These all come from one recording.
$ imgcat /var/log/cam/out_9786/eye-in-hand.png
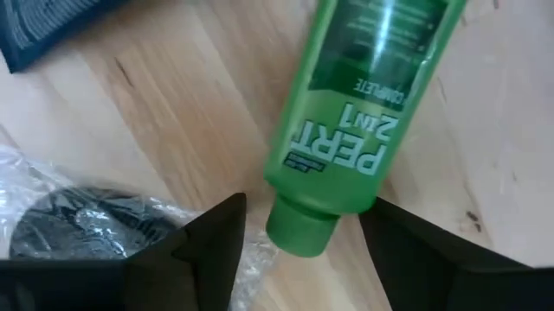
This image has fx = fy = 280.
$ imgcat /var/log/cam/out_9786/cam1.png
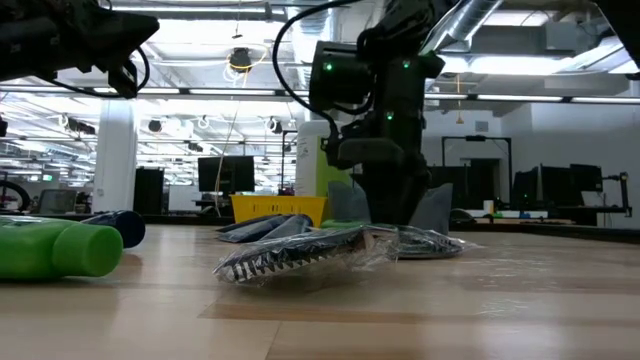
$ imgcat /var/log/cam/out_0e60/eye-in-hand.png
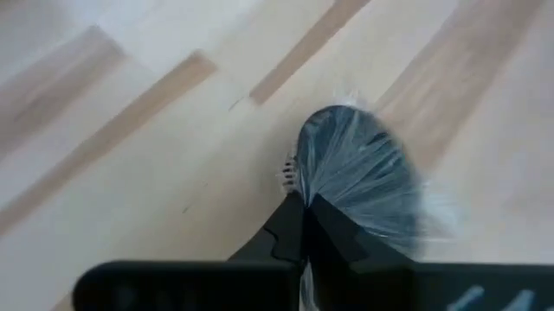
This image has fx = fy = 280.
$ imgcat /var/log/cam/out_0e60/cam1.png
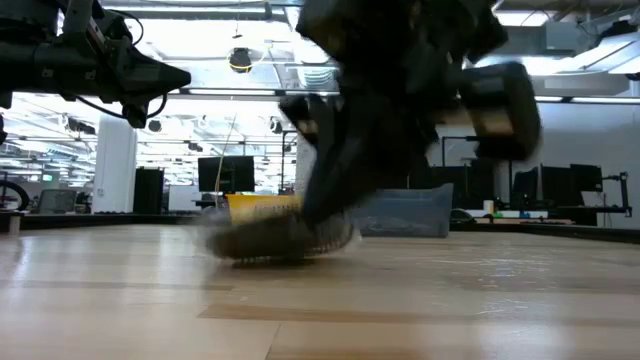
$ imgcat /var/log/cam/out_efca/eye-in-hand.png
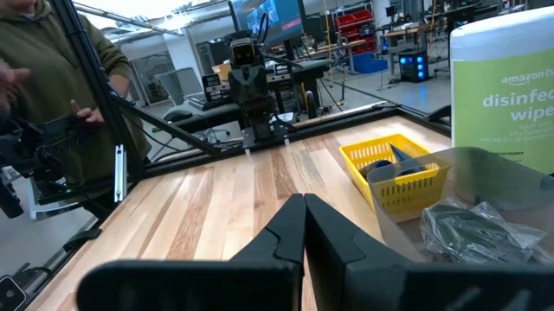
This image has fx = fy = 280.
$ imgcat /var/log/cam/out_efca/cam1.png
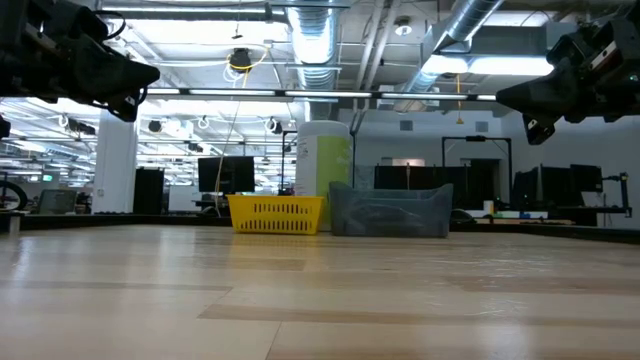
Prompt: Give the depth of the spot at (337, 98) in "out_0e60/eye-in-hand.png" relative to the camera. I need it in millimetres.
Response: approx. 157 mm

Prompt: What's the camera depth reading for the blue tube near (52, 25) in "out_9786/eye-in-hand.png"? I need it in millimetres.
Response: approx. 91 mm

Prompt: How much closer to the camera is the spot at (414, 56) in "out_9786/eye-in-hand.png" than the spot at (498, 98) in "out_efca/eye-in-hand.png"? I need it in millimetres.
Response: 228 mm

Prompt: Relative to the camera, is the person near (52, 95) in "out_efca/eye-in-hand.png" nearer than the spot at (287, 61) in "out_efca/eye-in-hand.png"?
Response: no

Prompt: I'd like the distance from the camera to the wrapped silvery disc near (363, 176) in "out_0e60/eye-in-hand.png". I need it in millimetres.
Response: approx. 136 mm

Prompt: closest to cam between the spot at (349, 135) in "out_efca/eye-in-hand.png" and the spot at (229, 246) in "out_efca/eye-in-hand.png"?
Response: the spot at (229, 246) in "out_efca/eye-in-hand.png"

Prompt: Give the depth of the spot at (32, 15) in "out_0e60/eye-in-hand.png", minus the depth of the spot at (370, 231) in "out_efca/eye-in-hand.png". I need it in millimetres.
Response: -232 mm

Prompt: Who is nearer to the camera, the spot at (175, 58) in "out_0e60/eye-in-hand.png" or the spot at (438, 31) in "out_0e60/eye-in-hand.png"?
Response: the spot at (175, 58) in "out_0e60/eye-in-hand.png"

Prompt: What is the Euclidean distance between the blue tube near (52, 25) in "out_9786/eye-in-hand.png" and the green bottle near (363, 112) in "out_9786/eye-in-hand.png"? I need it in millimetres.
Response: approx. 103 mm

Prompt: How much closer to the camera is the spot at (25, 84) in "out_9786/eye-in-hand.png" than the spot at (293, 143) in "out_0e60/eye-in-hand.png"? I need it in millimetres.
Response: 40 mm

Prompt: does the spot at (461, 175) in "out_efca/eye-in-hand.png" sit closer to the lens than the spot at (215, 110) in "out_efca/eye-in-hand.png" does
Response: yes

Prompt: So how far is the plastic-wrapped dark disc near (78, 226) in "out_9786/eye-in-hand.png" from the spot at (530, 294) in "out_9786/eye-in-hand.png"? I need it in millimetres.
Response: approx. 135 mm

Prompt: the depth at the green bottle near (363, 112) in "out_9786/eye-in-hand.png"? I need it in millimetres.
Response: approx. 73 mm

